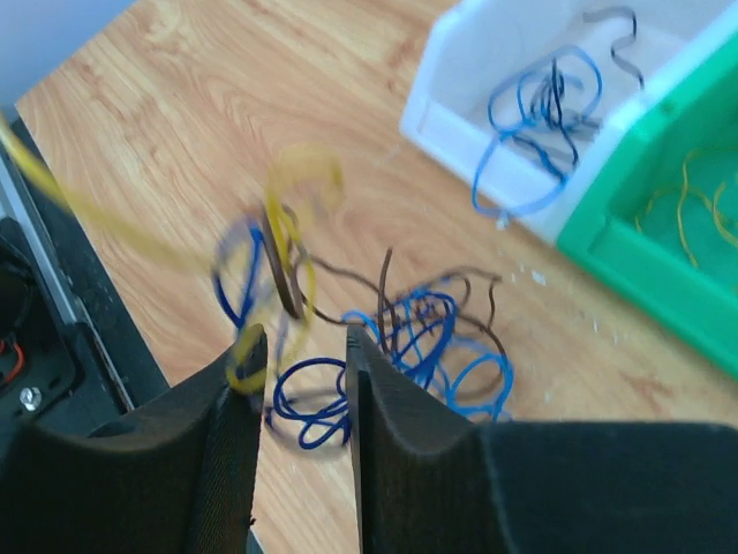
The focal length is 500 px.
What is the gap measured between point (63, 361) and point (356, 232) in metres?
0.228

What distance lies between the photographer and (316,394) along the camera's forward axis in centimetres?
28.9

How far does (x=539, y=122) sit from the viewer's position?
1.058ft

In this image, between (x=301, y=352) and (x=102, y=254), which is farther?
(x=102, y=254)

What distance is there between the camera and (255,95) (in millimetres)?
407

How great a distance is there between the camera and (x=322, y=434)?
0.278m

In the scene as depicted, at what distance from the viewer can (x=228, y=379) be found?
3.85 inches

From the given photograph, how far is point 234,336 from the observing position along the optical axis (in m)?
0.318

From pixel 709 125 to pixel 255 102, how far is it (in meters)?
0.308

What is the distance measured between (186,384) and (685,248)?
0.872 feet

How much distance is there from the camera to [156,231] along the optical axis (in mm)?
374

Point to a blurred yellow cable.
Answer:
(247, 380)

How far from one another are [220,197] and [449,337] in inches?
8.00

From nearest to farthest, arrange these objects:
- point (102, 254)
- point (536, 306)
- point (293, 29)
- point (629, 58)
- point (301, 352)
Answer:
1. point (536, 306)
2. point (301, 352)
3. point (629, 58)
4. point (102, 254)
5. point (293, 29)

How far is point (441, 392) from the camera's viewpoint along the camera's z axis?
273mm

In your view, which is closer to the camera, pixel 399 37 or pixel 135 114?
pixel 399 37

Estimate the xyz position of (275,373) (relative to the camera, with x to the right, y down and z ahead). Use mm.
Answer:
(-58, 59, 301)

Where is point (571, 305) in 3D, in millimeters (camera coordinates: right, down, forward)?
(108, 15, 275)
